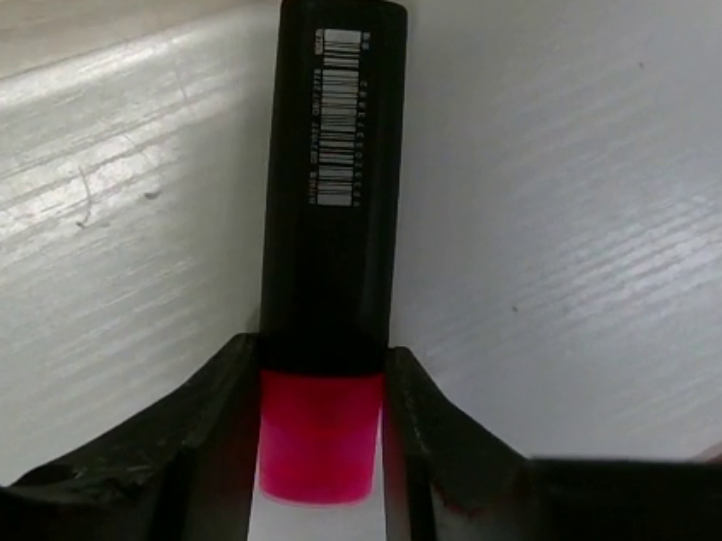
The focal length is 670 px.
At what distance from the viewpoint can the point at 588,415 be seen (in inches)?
6.49

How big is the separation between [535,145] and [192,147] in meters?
0.072

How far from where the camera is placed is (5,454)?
0.499ft

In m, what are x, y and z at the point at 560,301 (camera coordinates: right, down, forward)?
(0.046, 0.007, 0.155)

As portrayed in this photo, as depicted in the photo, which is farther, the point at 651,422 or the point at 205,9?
the point at 651,422

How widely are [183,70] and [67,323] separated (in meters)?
0.060

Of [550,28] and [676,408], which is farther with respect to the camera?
[676,408]

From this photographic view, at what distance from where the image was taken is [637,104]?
0.144 meters

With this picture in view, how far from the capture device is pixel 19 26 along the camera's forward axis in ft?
0.412

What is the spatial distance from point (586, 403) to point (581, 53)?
82 millimetres

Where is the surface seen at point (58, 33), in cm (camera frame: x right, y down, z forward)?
(-5.8, -4.5, 12.7)

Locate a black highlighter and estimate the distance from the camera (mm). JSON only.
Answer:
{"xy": [333, 173], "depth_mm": 130}

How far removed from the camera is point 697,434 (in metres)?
0.170

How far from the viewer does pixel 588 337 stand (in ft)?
0.520

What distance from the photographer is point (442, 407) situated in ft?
0.339

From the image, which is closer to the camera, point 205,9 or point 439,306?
point 205,9

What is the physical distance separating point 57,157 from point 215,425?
74 mm

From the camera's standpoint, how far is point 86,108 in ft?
0.436
